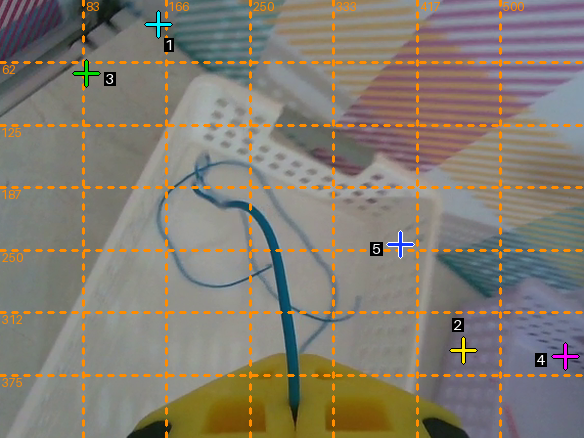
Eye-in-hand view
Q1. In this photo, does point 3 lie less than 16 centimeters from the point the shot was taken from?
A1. no

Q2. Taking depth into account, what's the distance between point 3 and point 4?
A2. 52.0 centimeters

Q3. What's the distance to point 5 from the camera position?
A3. 33.5 centimeters

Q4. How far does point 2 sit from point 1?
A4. 41.3 centimeters

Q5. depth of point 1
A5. 38.5 centimeters

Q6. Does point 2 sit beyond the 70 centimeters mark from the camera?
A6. no

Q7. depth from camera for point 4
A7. 39.6 centimeters

